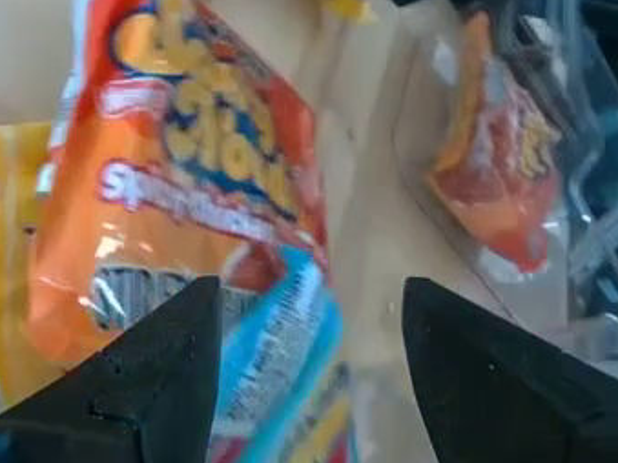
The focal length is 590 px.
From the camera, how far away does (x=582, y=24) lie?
0.443 metres

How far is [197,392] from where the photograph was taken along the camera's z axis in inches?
3.36

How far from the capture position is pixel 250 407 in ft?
0.475

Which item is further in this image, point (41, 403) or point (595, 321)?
point (595, 321)

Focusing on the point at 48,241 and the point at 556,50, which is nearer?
the point at 48,241

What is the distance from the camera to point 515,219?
0.356m

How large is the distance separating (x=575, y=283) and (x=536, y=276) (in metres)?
0.087

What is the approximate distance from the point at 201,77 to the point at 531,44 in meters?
0.322

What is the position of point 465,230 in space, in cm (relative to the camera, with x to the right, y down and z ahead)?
(9.9, -0.1, 38.8)

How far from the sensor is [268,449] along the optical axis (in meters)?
0.146

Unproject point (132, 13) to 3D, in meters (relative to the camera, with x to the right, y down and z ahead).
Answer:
(-0.046, -0.056, 0.146)

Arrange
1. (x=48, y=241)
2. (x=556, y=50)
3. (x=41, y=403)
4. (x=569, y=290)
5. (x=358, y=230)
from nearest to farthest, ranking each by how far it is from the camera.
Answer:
(x=41, y=403)
(x=48, y=241)
(x=358, y=230)
(x=556, y=50)
(x=569, y=290)

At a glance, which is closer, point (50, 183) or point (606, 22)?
point (50, 183)

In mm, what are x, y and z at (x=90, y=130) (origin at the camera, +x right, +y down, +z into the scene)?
(-51, -24, 133)

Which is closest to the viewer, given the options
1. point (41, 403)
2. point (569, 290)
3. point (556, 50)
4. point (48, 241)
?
point (41, 403)

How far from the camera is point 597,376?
7.2 cm

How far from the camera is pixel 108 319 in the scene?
0.407 ft

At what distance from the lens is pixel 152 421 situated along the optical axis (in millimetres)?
64

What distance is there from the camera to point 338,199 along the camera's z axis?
29.6cm

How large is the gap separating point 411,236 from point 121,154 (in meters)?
0.230

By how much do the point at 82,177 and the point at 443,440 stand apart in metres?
0.091

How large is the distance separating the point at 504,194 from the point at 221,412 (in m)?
0.250

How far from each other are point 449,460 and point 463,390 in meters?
0.013
